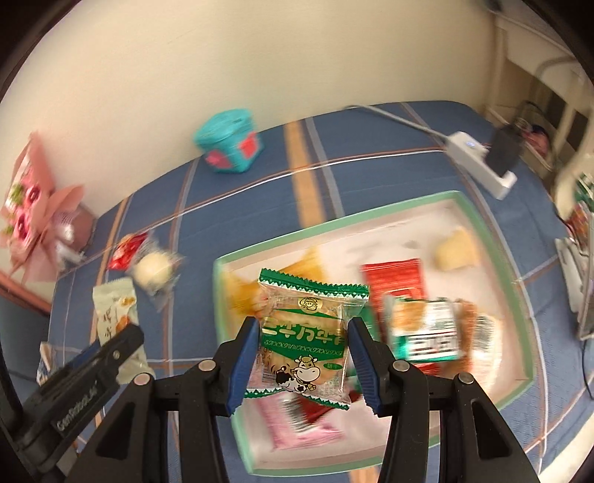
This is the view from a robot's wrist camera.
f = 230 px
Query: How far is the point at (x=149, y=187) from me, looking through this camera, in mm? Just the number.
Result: 412
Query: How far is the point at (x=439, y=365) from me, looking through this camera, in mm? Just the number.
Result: 153
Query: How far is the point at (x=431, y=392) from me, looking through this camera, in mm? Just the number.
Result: 64
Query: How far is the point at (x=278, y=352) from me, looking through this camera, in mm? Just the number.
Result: 113
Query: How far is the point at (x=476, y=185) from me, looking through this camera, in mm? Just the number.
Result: 240
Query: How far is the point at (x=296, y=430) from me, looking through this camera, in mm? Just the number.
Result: 149
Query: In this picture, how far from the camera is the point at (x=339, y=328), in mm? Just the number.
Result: 117
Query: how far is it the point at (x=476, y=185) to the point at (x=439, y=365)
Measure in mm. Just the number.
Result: 252
